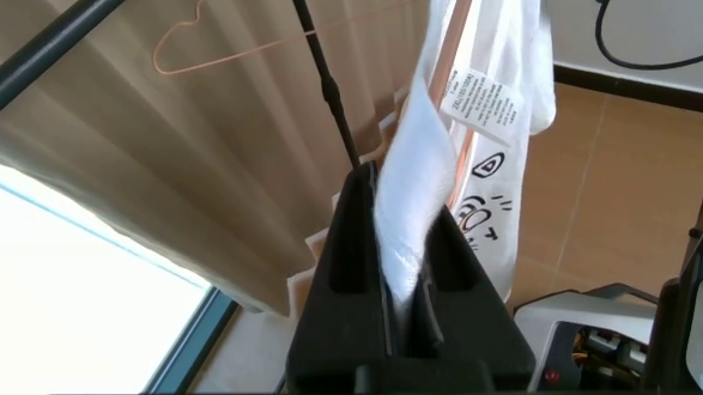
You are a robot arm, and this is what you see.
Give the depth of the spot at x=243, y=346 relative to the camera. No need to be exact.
Around 139 centimetres.

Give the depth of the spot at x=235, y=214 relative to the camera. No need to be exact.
Around 98 centimetres.

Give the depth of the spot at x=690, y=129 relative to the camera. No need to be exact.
Around 135 centimetres.

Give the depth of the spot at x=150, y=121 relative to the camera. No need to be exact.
Around 67 centimetres.

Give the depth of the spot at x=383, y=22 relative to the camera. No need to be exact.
Around 129 centimetres.

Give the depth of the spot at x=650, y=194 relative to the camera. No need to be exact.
Around 127 centimetres.

